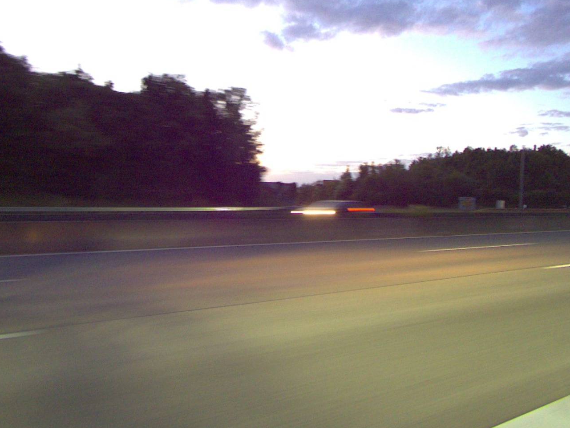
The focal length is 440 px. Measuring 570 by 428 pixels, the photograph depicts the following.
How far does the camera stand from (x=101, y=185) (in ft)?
124

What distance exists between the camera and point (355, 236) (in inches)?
711

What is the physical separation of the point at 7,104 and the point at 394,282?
116 ft

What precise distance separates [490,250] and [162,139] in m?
33.7

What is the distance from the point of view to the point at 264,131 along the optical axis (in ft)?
169

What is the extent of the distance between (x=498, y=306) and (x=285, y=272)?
402cm

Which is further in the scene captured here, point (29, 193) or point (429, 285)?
point (29, 193)

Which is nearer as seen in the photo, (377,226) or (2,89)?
(377,226)

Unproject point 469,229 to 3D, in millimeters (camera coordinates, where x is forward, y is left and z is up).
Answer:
(22546, -9037, -720)

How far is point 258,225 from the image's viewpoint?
15.6 metres

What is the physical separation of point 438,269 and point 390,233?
9.09 metres

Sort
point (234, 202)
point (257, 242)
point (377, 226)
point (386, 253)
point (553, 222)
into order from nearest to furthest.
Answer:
point (386, 253) → point (257, 242) → point (377, 226) → point (553, 222) → point (234, 202)

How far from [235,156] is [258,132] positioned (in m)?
3.74

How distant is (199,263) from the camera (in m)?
10.1

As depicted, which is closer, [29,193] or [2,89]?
[2,89]

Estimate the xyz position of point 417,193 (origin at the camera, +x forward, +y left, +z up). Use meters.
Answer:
(80.44, -23.43, 3.58)

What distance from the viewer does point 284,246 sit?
1434cm

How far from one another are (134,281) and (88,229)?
5353 mm

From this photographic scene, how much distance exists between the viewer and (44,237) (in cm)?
1152

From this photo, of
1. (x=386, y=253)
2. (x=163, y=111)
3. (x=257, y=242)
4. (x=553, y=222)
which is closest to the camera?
(x=386, y=253)

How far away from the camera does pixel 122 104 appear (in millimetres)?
40926

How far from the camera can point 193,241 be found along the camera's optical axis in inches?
549

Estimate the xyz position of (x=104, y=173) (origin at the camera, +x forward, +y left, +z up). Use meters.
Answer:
(37.19, 15.89, 3.37)
